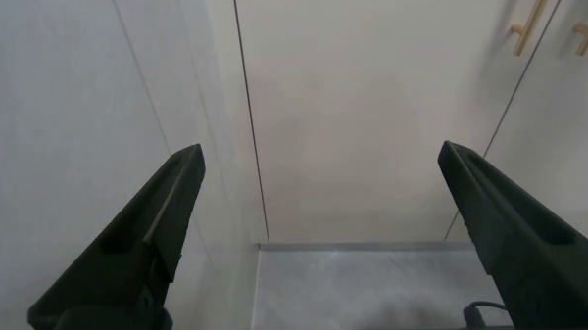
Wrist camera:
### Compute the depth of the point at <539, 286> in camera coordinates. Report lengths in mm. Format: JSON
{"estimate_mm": 75}

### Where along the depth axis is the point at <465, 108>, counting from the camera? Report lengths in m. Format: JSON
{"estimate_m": 0.516}

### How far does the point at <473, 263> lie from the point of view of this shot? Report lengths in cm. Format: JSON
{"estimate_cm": 77.8}

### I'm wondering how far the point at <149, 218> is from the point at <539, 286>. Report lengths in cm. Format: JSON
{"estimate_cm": 10.2}

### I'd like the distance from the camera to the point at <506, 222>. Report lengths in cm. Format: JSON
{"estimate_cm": 8.7}

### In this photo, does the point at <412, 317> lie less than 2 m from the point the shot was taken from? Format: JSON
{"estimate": true}

